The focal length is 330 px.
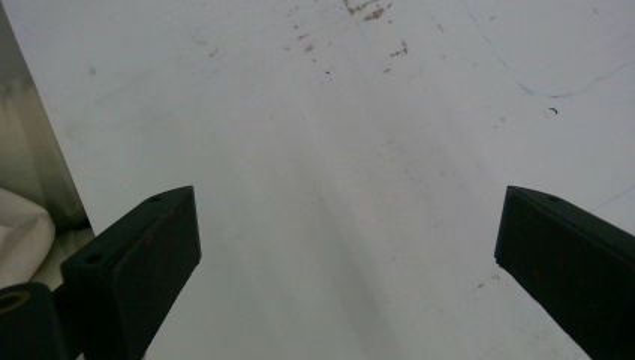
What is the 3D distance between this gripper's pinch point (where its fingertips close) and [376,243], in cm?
10.1

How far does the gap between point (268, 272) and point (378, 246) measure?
7.0 centimetres

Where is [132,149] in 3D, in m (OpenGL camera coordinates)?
(-0.123, 0.020, -0.216)

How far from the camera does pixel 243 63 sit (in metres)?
0.227

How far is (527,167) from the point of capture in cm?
21.0

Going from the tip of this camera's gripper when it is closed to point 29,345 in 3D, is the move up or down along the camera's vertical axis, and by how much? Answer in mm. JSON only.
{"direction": "down", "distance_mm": 17}

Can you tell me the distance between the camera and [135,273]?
63 millimetres

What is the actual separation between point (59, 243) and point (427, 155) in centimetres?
35.5

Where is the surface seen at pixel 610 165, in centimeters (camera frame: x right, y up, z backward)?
(19.0, 0.9, -21.0)

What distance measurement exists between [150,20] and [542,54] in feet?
0.916

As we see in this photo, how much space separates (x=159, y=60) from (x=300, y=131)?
0.112 meters

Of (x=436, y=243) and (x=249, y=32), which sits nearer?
(x=436, y=243)

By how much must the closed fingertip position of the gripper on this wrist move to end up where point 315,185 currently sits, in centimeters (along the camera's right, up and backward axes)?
(-1.0, 0.3, -9.8)

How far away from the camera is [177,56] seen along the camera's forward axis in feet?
0.749

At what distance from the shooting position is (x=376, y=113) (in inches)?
8.62

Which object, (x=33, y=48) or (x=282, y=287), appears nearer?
(x=282, y=287)

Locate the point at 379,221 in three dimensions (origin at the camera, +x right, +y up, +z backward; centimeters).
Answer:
(4.0, -2.6, -20.6)

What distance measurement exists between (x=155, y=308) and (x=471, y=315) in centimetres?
18.6

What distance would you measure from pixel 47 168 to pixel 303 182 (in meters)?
0.295

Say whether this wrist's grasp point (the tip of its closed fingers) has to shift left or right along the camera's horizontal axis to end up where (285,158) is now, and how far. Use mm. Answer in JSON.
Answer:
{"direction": "left", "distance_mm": 30}

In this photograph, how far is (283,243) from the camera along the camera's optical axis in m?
0.204

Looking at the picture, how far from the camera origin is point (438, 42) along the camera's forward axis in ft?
0.748

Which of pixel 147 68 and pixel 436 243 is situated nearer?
pixel 436 243

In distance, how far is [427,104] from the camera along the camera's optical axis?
8.65 inches

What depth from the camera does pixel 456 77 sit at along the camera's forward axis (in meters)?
0.223
